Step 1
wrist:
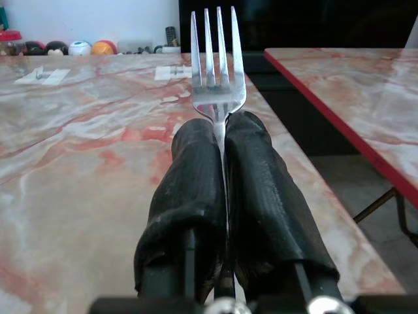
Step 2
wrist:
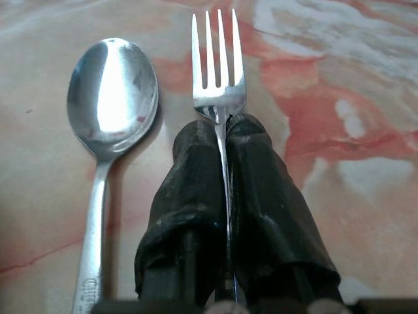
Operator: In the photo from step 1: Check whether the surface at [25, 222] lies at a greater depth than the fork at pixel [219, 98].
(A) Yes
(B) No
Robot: A
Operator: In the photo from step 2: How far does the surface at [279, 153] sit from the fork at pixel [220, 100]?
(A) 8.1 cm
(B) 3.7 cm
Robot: B
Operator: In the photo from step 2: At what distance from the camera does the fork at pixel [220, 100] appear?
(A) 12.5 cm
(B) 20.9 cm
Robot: A
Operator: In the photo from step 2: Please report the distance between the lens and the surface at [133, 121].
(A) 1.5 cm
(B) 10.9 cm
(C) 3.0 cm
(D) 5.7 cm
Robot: B
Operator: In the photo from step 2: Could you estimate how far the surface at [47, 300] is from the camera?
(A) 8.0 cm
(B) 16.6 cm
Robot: A
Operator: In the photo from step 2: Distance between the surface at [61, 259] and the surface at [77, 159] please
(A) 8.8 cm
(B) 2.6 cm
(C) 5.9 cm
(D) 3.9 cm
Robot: D
